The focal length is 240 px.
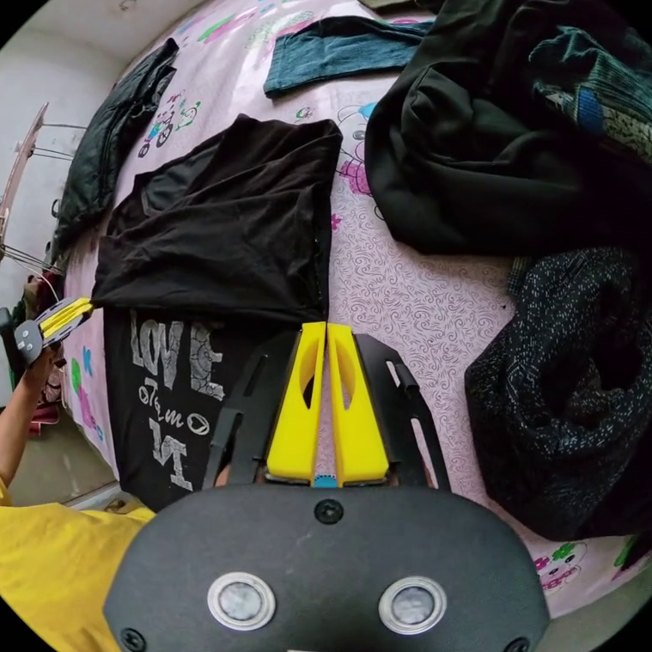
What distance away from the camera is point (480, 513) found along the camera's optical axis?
0.040 m

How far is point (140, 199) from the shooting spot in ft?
1.112

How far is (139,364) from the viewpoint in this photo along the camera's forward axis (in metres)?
0.334

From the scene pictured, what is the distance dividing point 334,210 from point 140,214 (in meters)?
0.386

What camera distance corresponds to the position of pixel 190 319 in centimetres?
26.1

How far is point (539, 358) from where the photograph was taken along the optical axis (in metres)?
0.100

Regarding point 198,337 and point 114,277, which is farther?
point 114,277

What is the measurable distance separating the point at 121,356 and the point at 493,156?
59.9 cm

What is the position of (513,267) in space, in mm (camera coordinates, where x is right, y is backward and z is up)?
(144, -149, 44)

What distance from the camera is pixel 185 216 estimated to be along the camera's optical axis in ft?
0.853

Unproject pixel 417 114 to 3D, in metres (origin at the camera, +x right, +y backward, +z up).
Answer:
(0.071, -0.135, 0.163)

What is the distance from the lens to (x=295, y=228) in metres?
0.208

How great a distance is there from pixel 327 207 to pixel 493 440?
23.2 centimetres

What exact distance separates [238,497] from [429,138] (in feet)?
0.735

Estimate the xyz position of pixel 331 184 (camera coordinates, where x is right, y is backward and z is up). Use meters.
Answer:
(0.005, -0.199, 0.130)

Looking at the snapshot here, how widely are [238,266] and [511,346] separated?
24.7 centimetres

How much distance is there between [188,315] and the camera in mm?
261

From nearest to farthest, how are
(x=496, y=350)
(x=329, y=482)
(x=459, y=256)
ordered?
1. (x=496, y=350)
2. (x=459, y=256)
3. (x=329, y=482)

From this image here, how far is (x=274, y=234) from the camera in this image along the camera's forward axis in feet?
0.726

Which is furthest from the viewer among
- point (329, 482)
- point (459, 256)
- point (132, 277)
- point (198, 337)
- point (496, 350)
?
point (132, 277)

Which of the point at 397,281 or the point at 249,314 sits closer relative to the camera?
the point at 397,281

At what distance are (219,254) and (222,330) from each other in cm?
8.4

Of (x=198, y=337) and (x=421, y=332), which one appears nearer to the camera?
(x=421, y=332)
